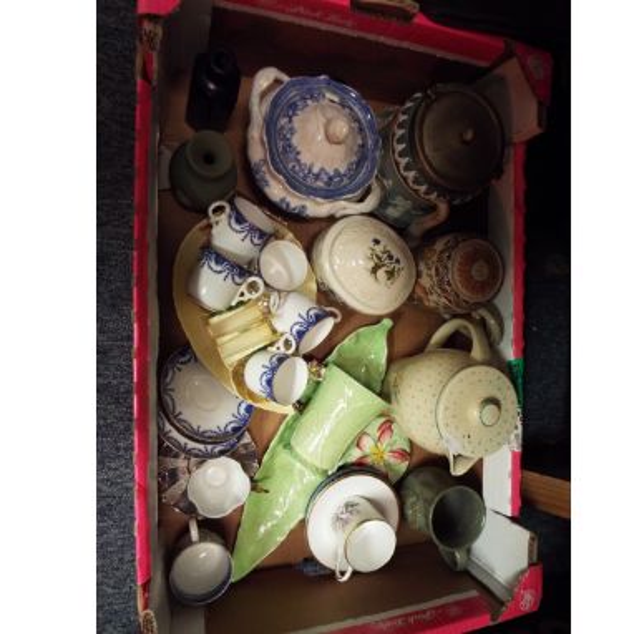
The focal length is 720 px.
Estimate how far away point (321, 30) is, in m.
0.728
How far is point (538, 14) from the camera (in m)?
0.794
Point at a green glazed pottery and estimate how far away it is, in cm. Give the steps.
Position in the image: (296, 470)
Edge pixels: (233, 576), (385, 321)
Size in pixels = sqrt((385 - 233)^2 + (576 - 321)^2) = 297 px
True size ≈ 32.2 cm
Depth = focal length * true size / size in pixels = 720 * 32.2 / 297 = 78.1 cm
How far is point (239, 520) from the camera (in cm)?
78.0
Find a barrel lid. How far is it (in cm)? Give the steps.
Position in the image: (458, 138)
Edge pixels: (440, 85), (475, 190)
Size in pixels = sqrt((475 - 440)^2 + (190 - 85)^2) = 111 px
True size ≈ 10.8 cm
Depth = focal length * true size / size in pixels = 720 * 10.8 / 111 = 70.1 cm
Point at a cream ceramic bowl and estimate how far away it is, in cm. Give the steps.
Position in the image: (364, 264)
Edge pixels: (322, 233), (407, 297)
Size in pixels = sqrt((407 - 322)^2 + (297 - 233)^2) = 106 px
True size ≈ 11.0 cm
Depth = focal length * true size / size in pixels = 720 * 11.0 / 106 = 74.7 cm
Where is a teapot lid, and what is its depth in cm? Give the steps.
Position in the image: (321, 138)
Edge pixels: (287, 80), (356, 195)
Size in pixels = sqrt((356 - 287)^2 + (195 - 80)^2) = 134 px
True size ≈ 13.4 cm
Depth = focal length * true size / size in pixels = 720 * 13.4 / 134 = 72.0 cm
